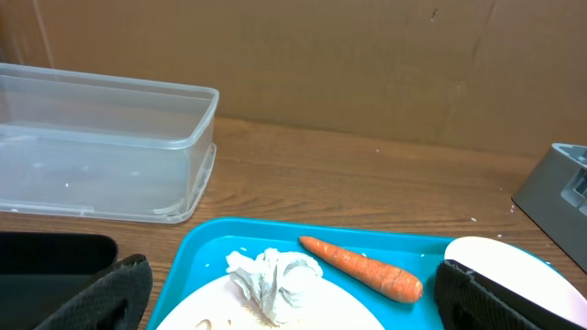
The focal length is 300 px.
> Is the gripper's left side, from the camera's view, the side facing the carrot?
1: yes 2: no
2
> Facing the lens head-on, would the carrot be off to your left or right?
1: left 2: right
1
